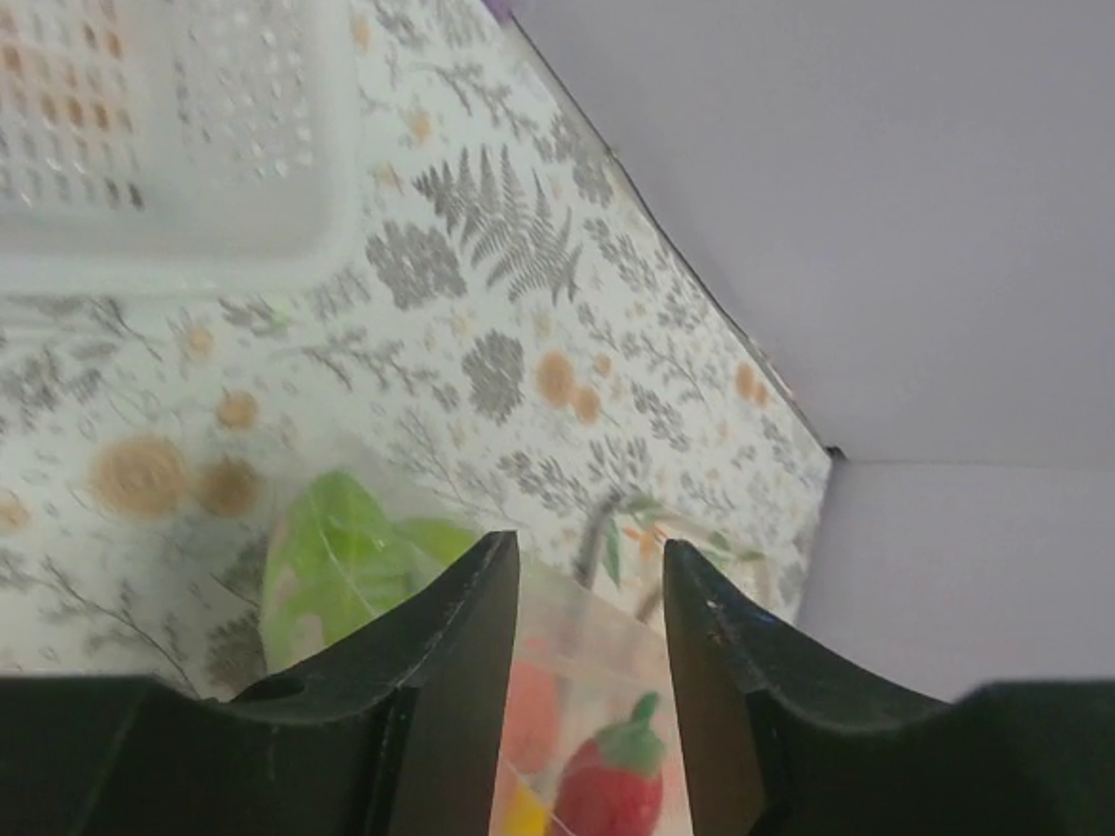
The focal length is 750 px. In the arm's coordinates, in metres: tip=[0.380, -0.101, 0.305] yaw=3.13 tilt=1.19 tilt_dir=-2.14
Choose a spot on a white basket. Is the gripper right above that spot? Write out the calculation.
White basket: pixel (179, 132)
Spot straight below the gripper: (76, 511)
Error right in the picture ≈ 0.029 m
Error up in the picture ≈ 0.170 m
Picture right, in the arm's axes = (cos(yaw), sin(yaw)) = (cos(3.13), sin(3.13)) = (-1.000, 0.012)
Picture up, in the arm's axes = (-sin(yaw), cos(yaw)) = (-0.012, -1.000)
Move = error right × picture right + error up × picture up = 0.029 × (-1.000, 0.012) + 0.170 × (-0.012, -1.000) = (-0.031, -0.170) m
New position = tip + move = (0.380, -0.101) + (-0.031, -0.170) = (0.349, -0.271) m
Length of the move = √((-0.031)² + (-0.170)²) = 0.173 m
Lined up (within 0.02 m)? 0.173 ≥ 0.02, so no
